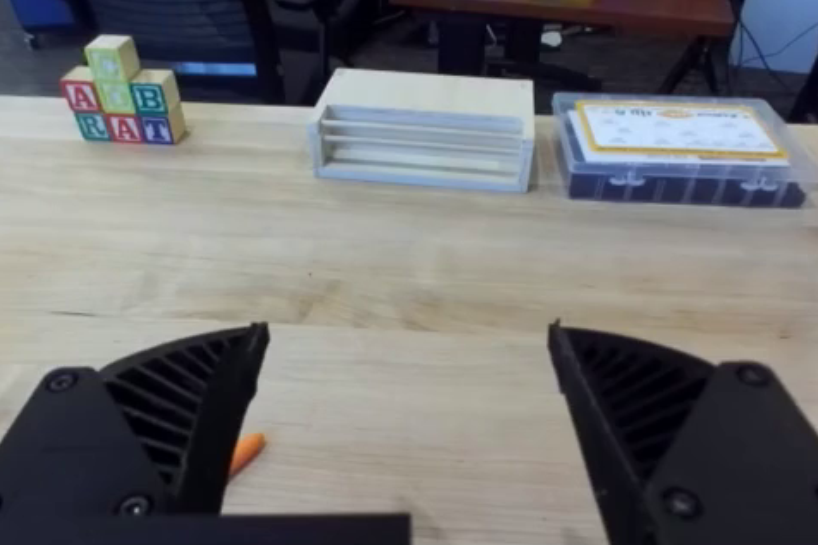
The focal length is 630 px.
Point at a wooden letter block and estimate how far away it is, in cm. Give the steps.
Location: (110, 50)
Endpoints: (112, 35), (112, 79)
Size in the image = 79 - 35 = 44 px
Physical size ≈ 3.8 cm
Depth = focal length · physical size / size in the image = 630 · 3.8 / 44 = 54.4 cm
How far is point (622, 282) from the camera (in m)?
0.440
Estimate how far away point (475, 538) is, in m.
0.297
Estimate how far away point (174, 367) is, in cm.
15.5
